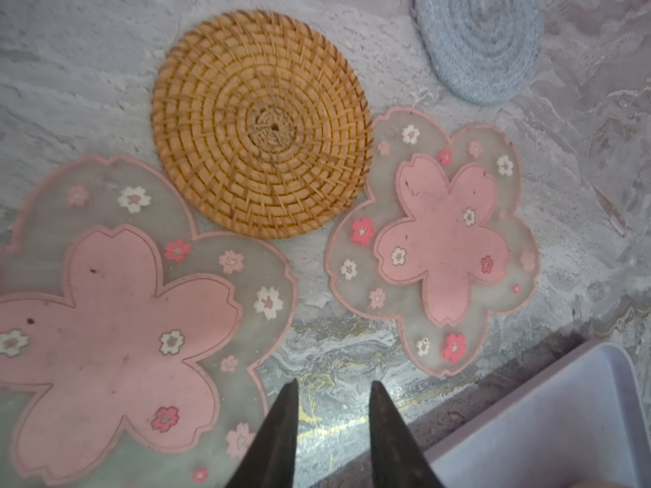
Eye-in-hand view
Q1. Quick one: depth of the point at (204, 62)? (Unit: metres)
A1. 0.130m

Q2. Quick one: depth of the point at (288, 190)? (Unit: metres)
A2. 0.140m

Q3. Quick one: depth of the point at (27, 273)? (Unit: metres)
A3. 0.115m

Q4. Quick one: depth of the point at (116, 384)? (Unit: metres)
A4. 0.124m

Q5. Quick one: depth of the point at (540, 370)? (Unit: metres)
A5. 0.193m

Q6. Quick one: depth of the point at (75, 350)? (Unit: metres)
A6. 0.119m

